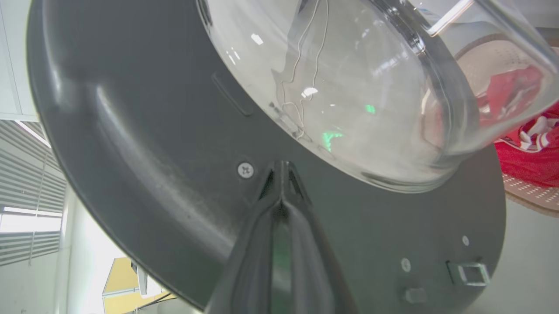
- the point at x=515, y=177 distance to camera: 38.3 cm.
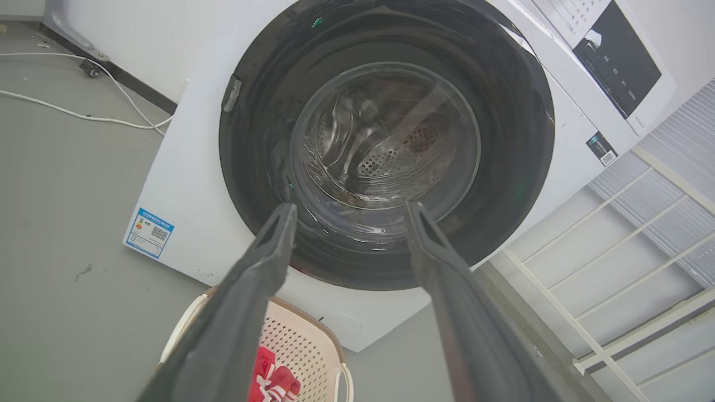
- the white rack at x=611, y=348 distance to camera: 135.4 cm.
